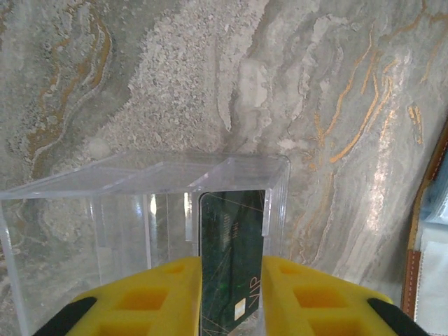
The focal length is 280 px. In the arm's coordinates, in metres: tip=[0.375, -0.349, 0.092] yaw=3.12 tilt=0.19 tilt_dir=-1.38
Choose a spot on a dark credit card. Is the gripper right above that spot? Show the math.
Dark credit card: pixel (231, 246)
Spot straight below the gripper: (234, 224)
Gap right in the picture ~ -0.001 m
Gap up in the picture ~ -0.012 m
Picture right, in the arm's axes = (cos(yaw), sin(yaw)) = (cos(3.12), sin(3.12)) = (-1.000, 0.022)
Picture up, in the arm's axes = (-sin(yaw), cos(yaw)) = (-0.022, -1.000)
Move = gap right * picture right + gap up * picture up = -0.001 * (-1.000, 0.022) + (-0.012) * (-0.022, -1.000) = (0.001, 0.012) m
Target = tip + move = (0.375, -0.349) + (0.001, 0.012) = (0.376, -0.337) m
Distance to move = sqrt(0.001**2 + 0.012**2) = 0.012 m
Lined up (within 0.02 m)? 0.012 < 0.02, so yes
